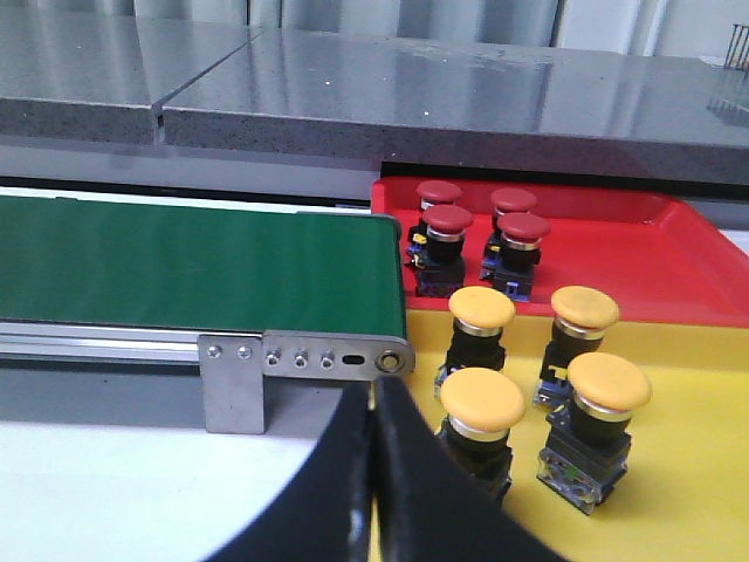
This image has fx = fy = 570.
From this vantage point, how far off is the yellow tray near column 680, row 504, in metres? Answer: About 0.306 m.
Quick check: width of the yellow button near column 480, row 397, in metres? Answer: Somewhere near 0.036 m.
